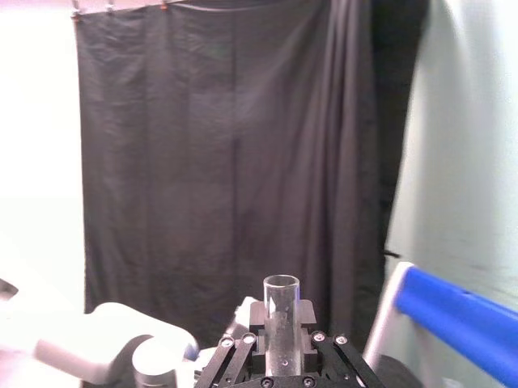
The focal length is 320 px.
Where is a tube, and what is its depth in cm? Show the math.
Pixel: (283, 349)
Edges: (265, 325), (300, 324)
Apparent span = sqrt((300 - 265)^2 + (325 - 324)^2) = 35 px
Real span: about 1.6 cm
Distance = focal length * real span / apparent span = 320 * 1.6 / 35 = 14.6 cm
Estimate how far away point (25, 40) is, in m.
1.386
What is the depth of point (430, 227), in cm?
110.7
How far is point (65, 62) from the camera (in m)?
1.361
